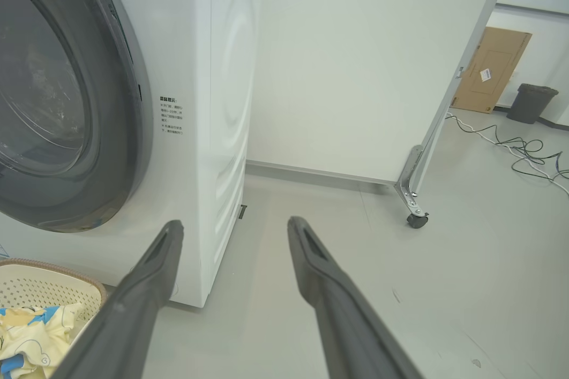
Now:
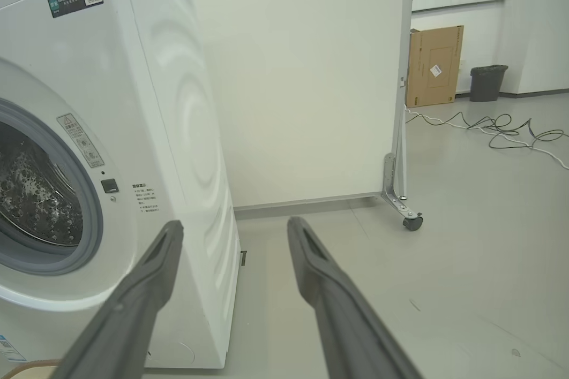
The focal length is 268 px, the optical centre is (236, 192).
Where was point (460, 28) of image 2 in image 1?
[527, 35]
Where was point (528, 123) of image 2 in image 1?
[557, 155]
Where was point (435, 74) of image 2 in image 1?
[484, 78]
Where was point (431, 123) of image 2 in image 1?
[461, 128]
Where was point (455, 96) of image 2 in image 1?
[493, 108]
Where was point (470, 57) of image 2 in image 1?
[524, 70]
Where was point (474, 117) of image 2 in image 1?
[506, 134]
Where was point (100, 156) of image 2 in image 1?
[130, 53]
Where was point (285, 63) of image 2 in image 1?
[345, 14]
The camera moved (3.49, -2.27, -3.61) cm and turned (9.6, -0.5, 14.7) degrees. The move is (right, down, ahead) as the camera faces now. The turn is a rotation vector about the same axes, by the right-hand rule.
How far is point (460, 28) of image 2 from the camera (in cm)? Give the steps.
Same point in image 1: (527, 35)
Lens distortion: too large to triangulate
Depth by eye ≈ 225.9 cm
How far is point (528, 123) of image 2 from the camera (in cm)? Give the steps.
Same point in image 1: (557, 155)
Lens distortion: too large to triangulate
Depth by eye ≈ 158.0 cm
